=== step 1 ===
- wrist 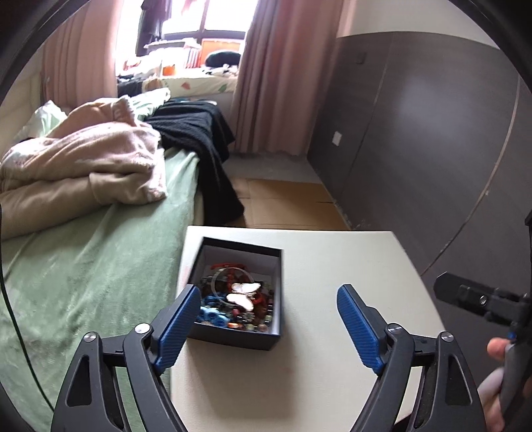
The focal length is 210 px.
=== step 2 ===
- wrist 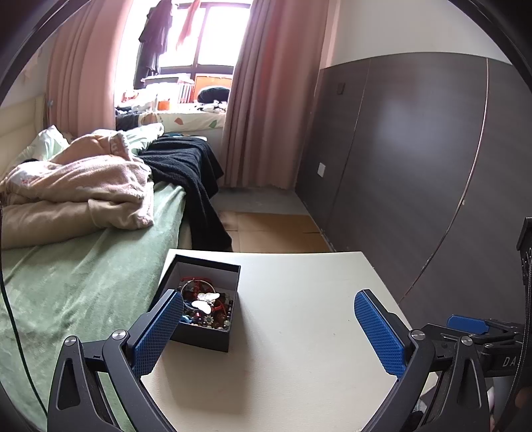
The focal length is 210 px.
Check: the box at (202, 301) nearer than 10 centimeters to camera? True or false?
false

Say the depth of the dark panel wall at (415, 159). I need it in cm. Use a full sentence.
The camera is separated from the dark panel wall at (415, 159) by 58 centimeters.

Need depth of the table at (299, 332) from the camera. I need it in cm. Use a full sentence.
The z-distance from the camera to the table at (299, 332) is 27 centimeters.

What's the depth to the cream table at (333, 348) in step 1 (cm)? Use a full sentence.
The distance from the camera to the cream table at (333, 348) in step 1 is 21 centimeters.

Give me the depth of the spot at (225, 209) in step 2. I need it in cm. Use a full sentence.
The spot at (225, 209) in step 2 sits 139 centimeters from the camera.

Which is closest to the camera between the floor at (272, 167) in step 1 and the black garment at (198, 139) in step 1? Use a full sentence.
For the floor at (272, 167) in step 1 versus the black garment at (198, 139) in step 1, closer to the camera is the black garment.

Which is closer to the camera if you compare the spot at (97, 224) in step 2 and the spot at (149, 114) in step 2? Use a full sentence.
Weighing the spot at (97, 224) in step 2 against the spot at (149, 114) in step 2 for camera distance, the nearer is the spot at (97, 224) in step 2.

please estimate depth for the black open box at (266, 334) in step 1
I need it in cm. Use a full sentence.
The z-distance from the camera to the black open box at (266, 334) in step 1 is 17 centimeters.

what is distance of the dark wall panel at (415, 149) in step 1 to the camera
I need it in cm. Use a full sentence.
Measured from the camera, the dark wall panel at (415, 149) in step 1 is 61 centimeters away.

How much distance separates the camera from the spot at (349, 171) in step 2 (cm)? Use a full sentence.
From where the picture was taken, the spot at (349, 171) in step 2 is about 101 centimeters away.

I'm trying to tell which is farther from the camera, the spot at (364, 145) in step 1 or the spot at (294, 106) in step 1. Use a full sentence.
Of the spot at (364, 145) in step 1 and the spot at (294, 106) in step 1, the one sitting further away is the spot at (294, 106) in step 1.

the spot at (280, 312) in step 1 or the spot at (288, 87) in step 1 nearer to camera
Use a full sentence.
Measured from the camera, the closer of the spot at (280, 312) in step 1 and the spot at (288, 87) in step 1 is the spot at (280, 312) in step 1.

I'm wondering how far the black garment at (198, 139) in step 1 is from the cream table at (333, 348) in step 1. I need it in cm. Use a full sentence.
A straight line from the cream table at (333, 348) in step 1 to the black garment at (198, 139) in step 1 would be 64 centimeters long.

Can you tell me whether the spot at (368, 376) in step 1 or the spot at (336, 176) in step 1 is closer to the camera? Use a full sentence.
Of the spot at (368, 376) in step 1 and the spot at (336, 176) in step 1, the shallower in depth is the spot at (368, 376) in step 1.

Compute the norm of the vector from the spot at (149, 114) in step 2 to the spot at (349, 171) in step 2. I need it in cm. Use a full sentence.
The distance from the spot at (149, 114) in step 2 to the spot at (349, 171) in step 2 is 153 centimeters.

